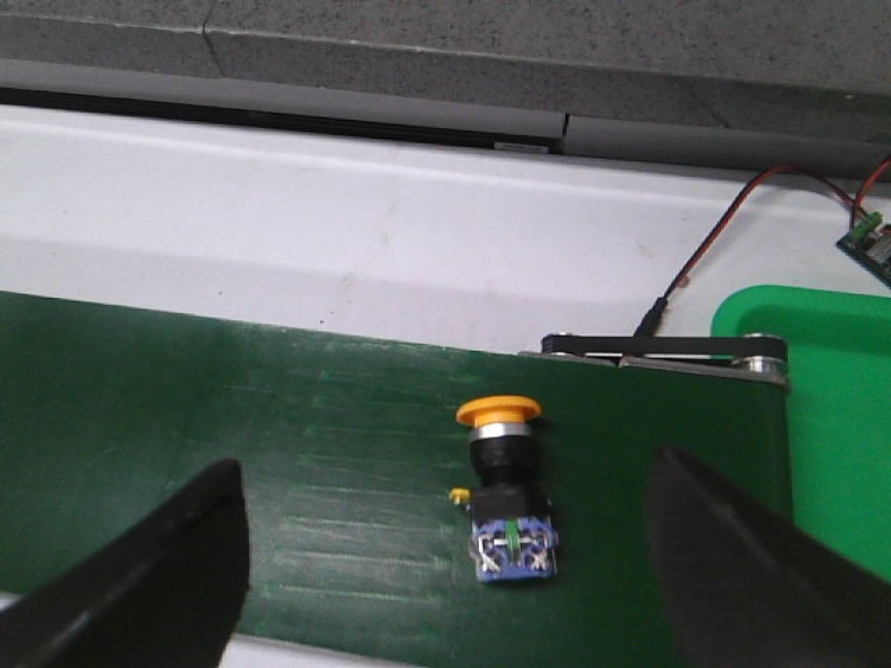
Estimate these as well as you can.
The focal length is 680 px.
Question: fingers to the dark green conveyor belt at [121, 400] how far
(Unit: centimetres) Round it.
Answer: Measured at the fingertips, my distance to the dark green conveyor belt at [121, 400] is 27cm.

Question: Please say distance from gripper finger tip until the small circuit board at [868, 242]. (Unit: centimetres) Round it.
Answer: The distance from the fingertips to the small circuit board at [868, 242] is 41cm.

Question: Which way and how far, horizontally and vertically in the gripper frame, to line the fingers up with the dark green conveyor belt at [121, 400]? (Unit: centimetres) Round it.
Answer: Aligning the claw with the dark green conveyor belt at [121, 400] in the gripper's own frame takes 16cm left and 9cm down.

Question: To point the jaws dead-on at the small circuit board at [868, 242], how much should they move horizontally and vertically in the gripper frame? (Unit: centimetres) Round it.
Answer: To center the small circuit board at [868, 242] on the tool axis, the gripper moves 25cm right and 3cm down.

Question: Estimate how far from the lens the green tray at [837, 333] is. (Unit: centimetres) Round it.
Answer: The green tray at [837, 333] is at a depth of 39cm.

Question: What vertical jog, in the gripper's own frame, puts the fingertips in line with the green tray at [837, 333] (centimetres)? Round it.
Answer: In the gripper's frame, the vertical correction needed to align with the green tray at [837, 333] is 7cm down.

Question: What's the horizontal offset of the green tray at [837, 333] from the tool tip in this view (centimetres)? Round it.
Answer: In the left-right direction, the green tray at [837, 333] is displaced from the claw by 22cm right.

